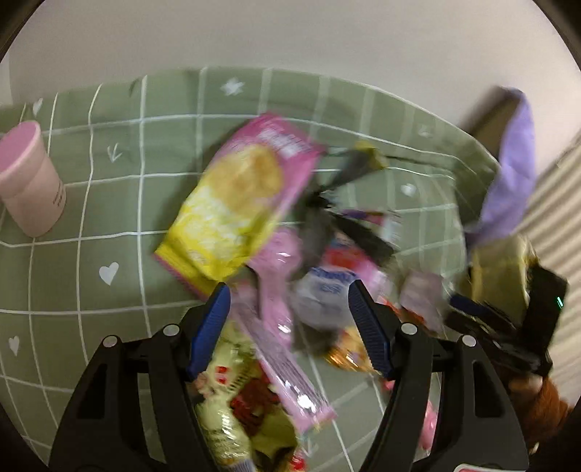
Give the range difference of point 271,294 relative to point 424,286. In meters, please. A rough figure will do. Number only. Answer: -0.09
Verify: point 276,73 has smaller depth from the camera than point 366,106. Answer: Yes.
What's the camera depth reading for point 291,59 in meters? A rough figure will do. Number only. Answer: 0.14
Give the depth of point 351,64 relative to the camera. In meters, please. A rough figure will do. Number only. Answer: 0.16
